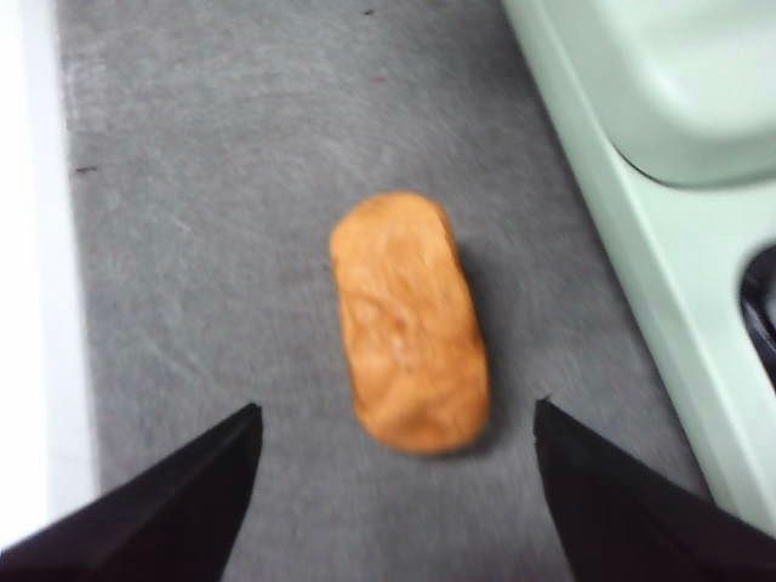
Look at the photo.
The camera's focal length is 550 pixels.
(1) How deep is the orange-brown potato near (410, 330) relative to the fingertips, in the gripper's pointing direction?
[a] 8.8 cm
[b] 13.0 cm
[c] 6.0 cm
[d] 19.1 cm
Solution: c
